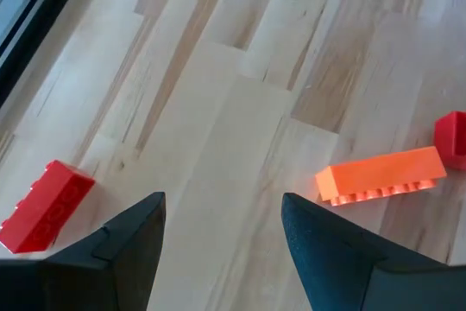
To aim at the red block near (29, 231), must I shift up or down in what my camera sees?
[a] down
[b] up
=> [a] down
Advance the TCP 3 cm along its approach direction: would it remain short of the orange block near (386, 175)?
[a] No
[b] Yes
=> [b] Yes
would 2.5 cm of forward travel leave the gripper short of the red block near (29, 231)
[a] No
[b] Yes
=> [b] Yes
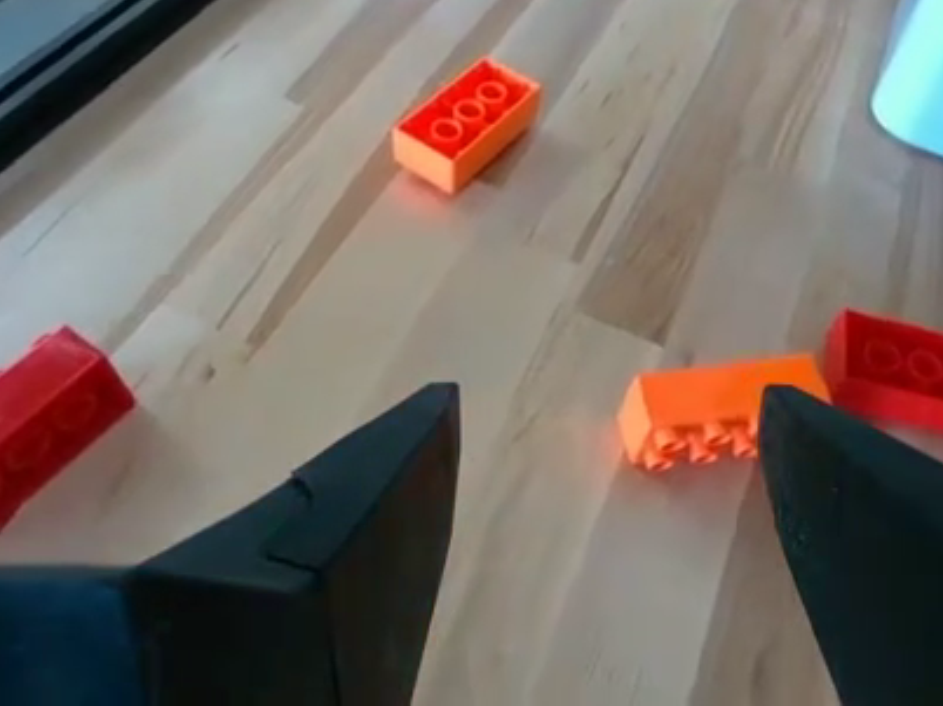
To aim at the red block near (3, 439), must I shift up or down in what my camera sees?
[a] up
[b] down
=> [b] down
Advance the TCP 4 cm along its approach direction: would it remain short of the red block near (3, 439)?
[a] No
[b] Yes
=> [b] Yes
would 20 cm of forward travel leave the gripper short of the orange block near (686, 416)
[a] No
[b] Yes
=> [a] No
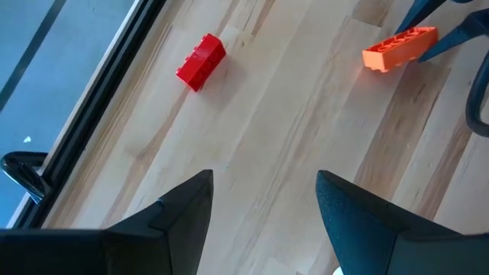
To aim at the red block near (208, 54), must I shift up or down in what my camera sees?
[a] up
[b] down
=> [a] up
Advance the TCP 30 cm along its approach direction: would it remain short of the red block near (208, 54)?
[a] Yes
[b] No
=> [b] No
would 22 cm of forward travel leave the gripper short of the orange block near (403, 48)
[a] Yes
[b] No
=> [b] No
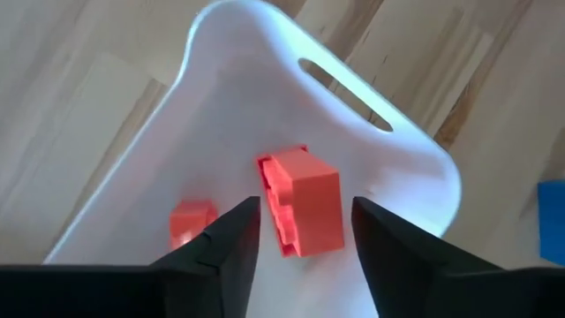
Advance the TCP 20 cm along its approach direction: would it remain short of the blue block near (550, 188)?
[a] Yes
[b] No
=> [b] No
